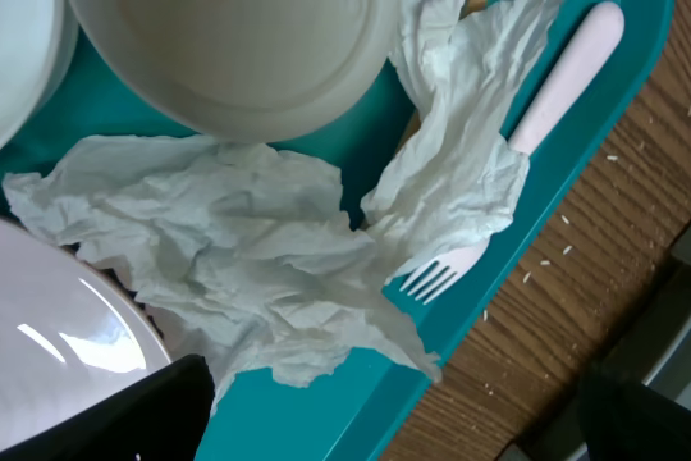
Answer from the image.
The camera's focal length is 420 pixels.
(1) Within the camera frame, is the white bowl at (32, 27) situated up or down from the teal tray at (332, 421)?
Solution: up
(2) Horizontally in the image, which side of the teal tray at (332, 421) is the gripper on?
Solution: right
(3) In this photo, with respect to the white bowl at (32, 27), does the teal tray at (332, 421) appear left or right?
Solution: right
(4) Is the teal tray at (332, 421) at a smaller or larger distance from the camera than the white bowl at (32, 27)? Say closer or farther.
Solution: farther
